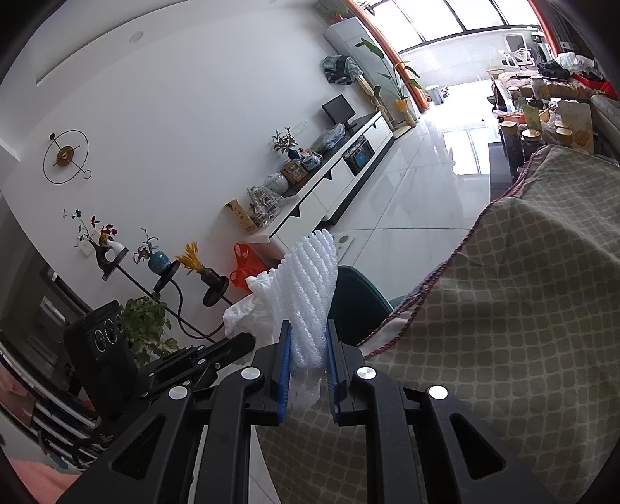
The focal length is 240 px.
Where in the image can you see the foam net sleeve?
[310, 279]

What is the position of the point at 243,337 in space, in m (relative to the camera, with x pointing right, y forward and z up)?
(-0.053, 0.191, -0.059)

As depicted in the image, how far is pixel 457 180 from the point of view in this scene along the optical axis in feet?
4.184

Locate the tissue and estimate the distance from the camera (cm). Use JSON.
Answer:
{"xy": [248, 314], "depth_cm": 20.2}

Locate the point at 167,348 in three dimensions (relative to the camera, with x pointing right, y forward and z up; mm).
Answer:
(-833, 1186, -487)

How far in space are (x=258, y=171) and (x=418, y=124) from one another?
79.36 inches

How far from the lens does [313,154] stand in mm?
1734

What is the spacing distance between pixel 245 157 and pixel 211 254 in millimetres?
770

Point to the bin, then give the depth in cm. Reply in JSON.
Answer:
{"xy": [357, 306], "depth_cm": 33.9}

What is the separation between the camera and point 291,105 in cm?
182.3

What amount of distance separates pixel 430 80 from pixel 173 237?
414.0 centimetres

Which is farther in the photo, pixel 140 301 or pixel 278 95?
pixel 278 95

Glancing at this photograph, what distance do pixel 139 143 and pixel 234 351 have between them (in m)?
1.721

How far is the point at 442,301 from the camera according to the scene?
139 mm

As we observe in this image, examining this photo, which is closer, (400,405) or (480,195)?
(400,405)

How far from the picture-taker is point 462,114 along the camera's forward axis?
1.816m

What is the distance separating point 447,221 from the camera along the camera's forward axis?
3.643 feet

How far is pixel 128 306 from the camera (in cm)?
113.9

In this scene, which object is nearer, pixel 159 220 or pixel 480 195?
pixel 480 195

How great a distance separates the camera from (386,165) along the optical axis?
198.8 centimetres
